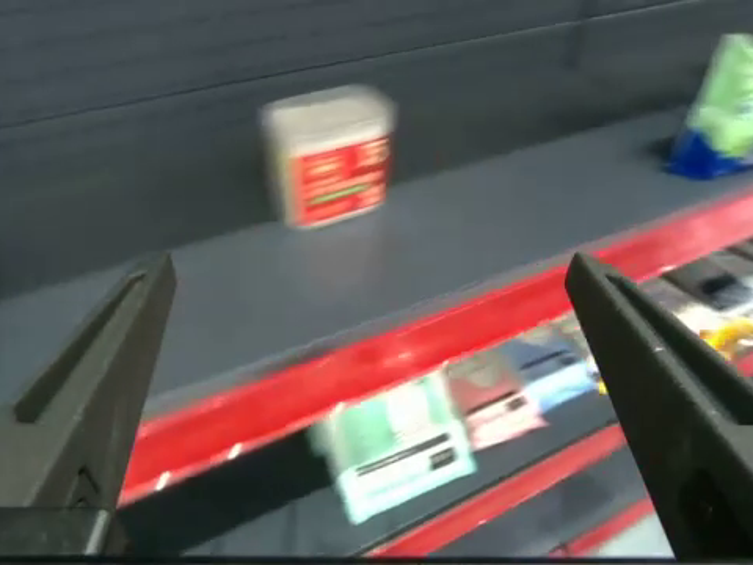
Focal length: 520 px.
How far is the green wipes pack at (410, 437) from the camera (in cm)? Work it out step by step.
Real size ~ 18.6 cm
Edges: (331, 473), (457, 416)
Apparent size = sqrt((457 - 331)**2 + (473 - 416)**2) = 138 px
Depth = focal length * real size / apparent size = 520 * 18.6 / 138 = 70.1 cm
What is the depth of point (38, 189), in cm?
49.5
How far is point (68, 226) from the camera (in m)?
0.447
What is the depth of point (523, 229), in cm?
41.6
